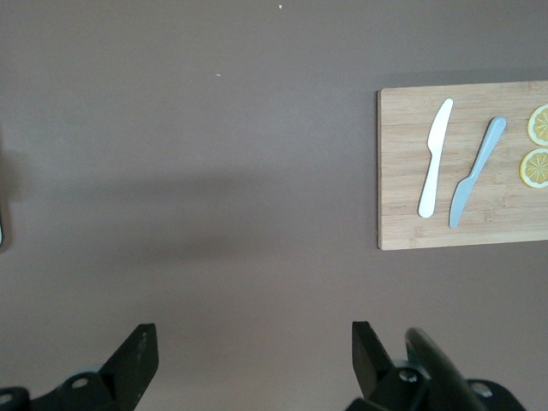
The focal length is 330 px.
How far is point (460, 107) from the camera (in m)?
0.476
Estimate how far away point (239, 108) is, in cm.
47.6
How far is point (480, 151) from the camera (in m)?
0.486
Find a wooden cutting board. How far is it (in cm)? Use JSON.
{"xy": [505, 210], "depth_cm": 50.5}
